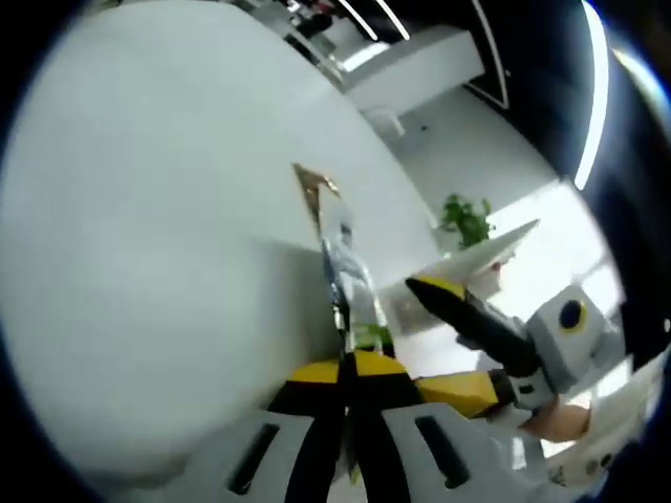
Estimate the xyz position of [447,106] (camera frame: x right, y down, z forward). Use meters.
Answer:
(1.718, -2.331, 2.741)

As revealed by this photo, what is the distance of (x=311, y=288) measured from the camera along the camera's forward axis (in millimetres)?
143

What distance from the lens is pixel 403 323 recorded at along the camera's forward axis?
0.234 metres

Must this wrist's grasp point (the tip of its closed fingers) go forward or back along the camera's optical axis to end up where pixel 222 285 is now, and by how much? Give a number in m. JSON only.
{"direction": "back", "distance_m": 0.032}

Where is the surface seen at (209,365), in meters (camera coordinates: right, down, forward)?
(-0.052, 0.045, 0.069)

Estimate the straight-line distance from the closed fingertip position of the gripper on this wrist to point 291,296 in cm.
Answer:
3.5

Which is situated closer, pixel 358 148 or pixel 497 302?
pixel 358 148

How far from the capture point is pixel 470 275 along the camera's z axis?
0.656ft

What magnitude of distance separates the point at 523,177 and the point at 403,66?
2.008 m

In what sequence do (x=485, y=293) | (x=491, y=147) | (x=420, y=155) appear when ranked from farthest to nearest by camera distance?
(x=420, y=155) → (x=491, y=147) → (x=485, y=293)

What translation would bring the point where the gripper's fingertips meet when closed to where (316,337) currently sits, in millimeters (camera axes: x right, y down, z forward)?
(-12, 1, 1)

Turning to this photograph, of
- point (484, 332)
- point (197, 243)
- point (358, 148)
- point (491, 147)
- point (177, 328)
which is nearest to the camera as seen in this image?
point (177, 328)

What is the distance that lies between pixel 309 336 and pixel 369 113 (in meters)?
1.204

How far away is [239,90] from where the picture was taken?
169 millimetres

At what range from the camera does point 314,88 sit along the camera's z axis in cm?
45.2

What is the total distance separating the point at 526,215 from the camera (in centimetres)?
187.5

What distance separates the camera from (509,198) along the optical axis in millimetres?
2040

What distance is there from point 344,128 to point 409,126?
3.302 m

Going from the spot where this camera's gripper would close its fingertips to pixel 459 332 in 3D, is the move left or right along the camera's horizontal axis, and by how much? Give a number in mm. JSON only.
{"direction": "right", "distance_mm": 100}

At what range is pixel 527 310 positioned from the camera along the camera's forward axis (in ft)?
5.474

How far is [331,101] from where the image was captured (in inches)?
21.18

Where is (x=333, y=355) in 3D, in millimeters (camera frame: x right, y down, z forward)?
(-4, 66, 130)

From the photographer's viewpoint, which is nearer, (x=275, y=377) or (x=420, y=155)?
(x=275, y=377)

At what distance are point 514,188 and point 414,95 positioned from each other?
1.760 m

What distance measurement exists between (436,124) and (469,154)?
0.789m

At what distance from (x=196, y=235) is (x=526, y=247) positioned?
107.72 inches
